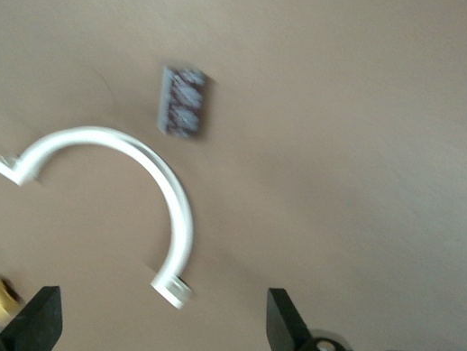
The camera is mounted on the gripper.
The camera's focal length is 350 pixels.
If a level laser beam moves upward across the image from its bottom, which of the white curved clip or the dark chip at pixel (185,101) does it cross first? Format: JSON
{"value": "the white curved clip"}
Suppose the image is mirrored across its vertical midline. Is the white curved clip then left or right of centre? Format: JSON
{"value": "right"}
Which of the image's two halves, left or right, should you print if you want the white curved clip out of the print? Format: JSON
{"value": "right"}
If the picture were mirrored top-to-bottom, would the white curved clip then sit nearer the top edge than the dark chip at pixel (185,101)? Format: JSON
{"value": "yes"}
